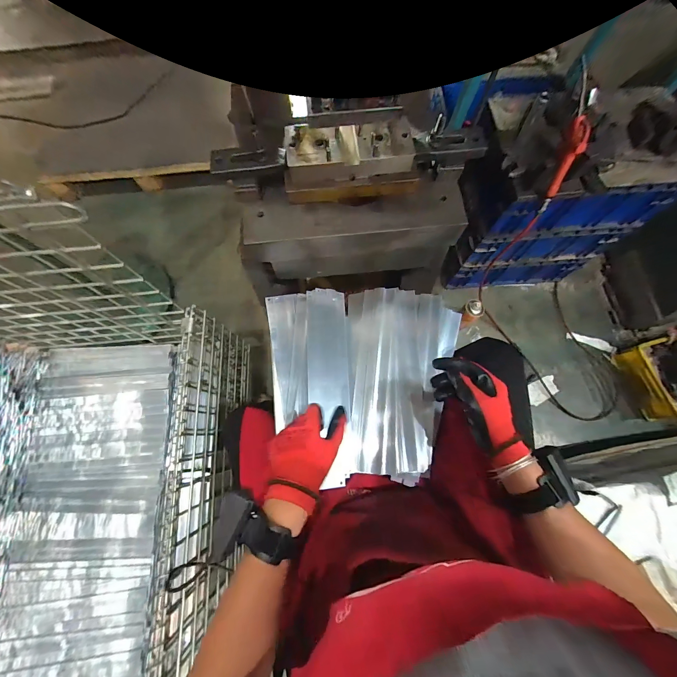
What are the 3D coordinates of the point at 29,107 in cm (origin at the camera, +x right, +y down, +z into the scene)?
(-147.7, -110.2, 146.8)

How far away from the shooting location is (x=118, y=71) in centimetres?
155.8

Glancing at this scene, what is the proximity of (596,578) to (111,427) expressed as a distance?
49.00 inches

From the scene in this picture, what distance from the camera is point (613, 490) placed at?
692mm

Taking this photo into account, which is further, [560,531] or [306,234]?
[306,234]

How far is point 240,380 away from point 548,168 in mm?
938

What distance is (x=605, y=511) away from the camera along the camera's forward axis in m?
0.696

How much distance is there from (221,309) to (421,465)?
3.505ft

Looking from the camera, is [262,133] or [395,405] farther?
[262,133]

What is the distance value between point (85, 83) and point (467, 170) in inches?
74.63

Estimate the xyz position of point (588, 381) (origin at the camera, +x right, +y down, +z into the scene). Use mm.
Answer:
(928, 158, 1138)

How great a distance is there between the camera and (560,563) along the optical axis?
1.138 feet

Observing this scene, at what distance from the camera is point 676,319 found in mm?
1071

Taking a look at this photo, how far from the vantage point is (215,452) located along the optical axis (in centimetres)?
71.4

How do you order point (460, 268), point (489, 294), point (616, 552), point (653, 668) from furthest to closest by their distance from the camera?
point (489, 294)
point (460, 268)
point (616, 552)
point (653, 668)

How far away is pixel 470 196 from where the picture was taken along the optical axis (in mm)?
948

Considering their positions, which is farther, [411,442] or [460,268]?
[460,268]

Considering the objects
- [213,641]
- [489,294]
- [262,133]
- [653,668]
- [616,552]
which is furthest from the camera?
[489,294]

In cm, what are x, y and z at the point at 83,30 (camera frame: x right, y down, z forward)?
(-116.6, -141.0, 140.6)

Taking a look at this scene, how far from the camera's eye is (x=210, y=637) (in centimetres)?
29.6

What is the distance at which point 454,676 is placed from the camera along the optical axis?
192 mm

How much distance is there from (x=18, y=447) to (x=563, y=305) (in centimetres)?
183.4

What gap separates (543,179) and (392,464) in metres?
0.696
